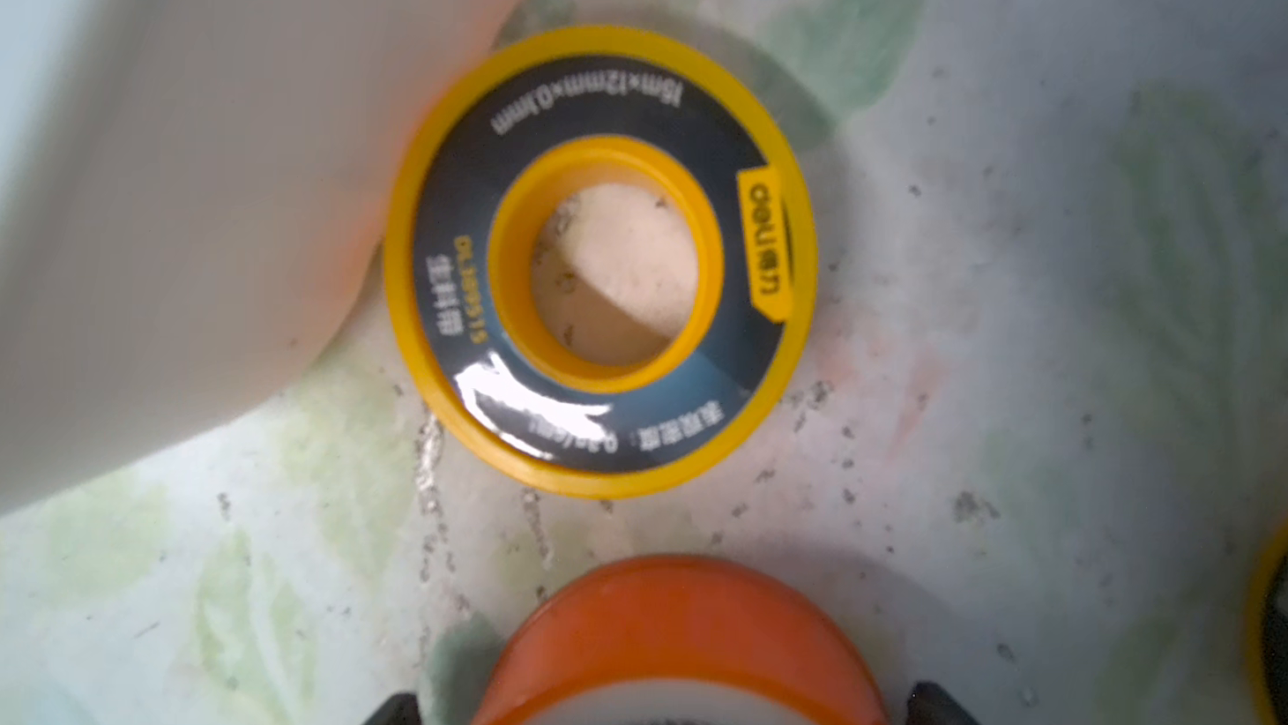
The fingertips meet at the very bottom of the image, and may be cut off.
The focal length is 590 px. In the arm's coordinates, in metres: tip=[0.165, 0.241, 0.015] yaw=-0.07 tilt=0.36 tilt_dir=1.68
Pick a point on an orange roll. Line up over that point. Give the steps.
Orange roll: pixel (673, 650)
Spot straight below the gripper: (650, 711)
Gap right in the image ~ 0.005 m
Gap up in the image ~ 0.019 m
Image right, in the arm's axes = (cos(yaw), sin(yaw)) = (cos(-0.07), sin(-0.07)) = (0.998, -0.070)
Image up, in the arm's axes = (-sin(yaw), cos(yaw)) = (0.070, 0.998)
Move = gap right * image right + gap up * image up = 0.005 * (0.998, -0.070) + 0.019 * (0.070, 0.998) = (0.006, 0.019) m
Goal = tip + move = (0.165, 0.241) + (0.006, 0.019) = (0.171, 0.260) m
Distance to move = sqrt(0.006**2 + 0.019**2) = 0.01992 m
Lined up before moving (within 0.02 m)? 0.01992 < 0.02, so yes
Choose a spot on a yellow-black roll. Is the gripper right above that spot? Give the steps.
Yellow-black roll: pixel (453, 284)
Spot straight below the gripper: (650, 711)
Gap right in the image ~ -0.023 m
Gap up in the image ~ 0.063 m
Image right, in the arm's axes = (cos(yaw), sin(yaw)) = (cos(-0.07), sin(-0.07)) = (0.998, -0.070)
Image up, in the arm's axes = (-sin(yaw), cos(yaw)) = (0.070, 0.998)
Move = gap right * image right + gap up * image up = -0.023 * (0.998, -0.070) + 0.063 * (0.070, 0.998) = (-0.019, 0.064) m
Goal = tip + move = (0.165, 0.241) + (-0.019, 0.064) = (0.146, 0.305) m
Distance to move = sqrt((-0.019)**2 + 0.064**2) = 0.067 m
Lined up (within 0.02 m)? 0.067 >= 0.02, so no
